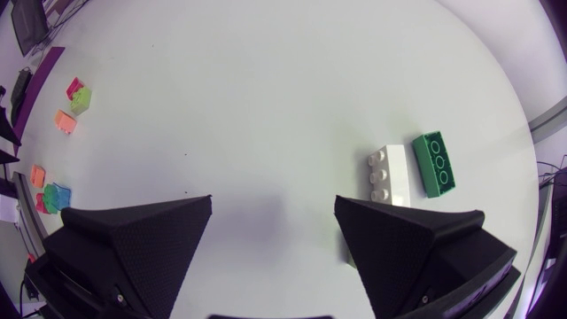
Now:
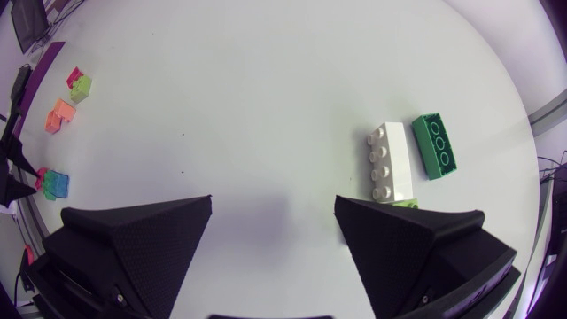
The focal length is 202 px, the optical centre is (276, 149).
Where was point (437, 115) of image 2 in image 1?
[438, 133]
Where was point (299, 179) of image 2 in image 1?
[299, 200]
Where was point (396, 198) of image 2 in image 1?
hidden
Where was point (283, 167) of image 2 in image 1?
[284, 189]
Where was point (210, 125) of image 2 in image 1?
[212, 144]
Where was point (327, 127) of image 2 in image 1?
[328, 147]
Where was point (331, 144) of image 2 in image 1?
[332, 165]
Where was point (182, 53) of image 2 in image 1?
[183, 67]
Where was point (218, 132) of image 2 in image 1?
[220, 152]
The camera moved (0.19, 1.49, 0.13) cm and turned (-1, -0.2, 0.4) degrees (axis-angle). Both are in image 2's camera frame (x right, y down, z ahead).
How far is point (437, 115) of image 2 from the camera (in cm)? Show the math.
Match in image 1: (438, 133)
Lens distortion: too large to triangulate
Estimated depth ~ 15.9 cm
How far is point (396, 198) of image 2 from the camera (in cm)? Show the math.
Match in image 1: hidden, so can't triangulate
Estimated depth ~ 12.8 cm
